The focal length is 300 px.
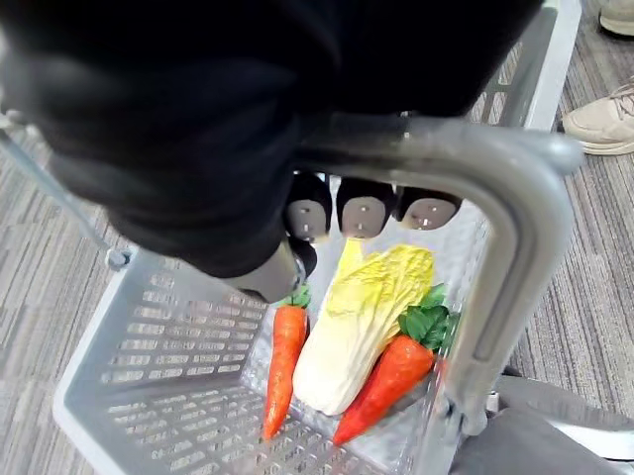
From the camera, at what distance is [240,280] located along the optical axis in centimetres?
9.3

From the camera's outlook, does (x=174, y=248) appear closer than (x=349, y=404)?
Yes

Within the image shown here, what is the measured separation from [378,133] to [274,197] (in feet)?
0.091

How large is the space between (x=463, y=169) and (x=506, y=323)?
0.061 meters

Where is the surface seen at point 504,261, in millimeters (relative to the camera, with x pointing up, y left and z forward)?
(-3, -56, 85)

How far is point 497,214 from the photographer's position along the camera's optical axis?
7.3 centimetres

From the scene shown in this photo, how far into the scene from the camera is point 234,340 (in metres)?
0.350

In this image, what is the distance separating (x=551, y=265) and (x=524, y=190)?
0.029 meters

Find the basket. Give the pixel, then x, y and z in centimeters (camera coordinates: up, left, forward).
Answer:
(150, 335), at (-7.5, 13.8, 26.0)

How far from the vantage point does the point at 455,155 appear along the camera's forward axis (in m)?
0.064

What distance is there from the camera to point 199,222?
67 mm

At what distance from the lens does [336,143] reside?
69mm

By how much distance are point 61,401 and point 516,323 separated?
11.12 inches

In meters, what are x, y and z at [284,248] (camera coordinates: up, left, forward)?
(0.000, 0.007, 0.092)

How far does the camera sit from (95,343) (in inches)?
8.77

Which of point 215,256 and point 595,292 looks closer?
point 215,256

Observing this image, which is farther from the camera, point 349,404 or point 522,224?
point 349,404

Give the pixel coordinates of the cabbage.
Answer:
(361, 317)

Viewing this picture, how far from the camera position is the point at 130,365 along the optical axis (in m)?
0.251
